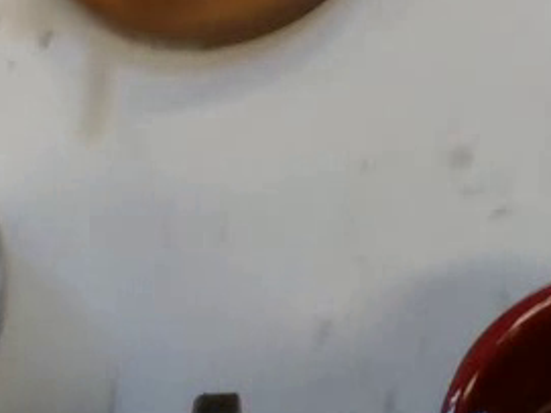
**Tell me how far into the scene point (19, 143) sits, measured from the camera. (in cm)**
47.3

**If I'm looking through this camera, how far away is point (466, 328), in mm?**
395

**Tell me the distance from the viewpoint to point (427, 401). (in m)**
0.388

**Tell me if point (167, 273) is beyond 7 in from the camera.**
yes

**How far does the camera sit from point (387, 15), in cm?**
45.3

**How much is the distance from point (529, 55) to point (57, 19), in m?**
0.188

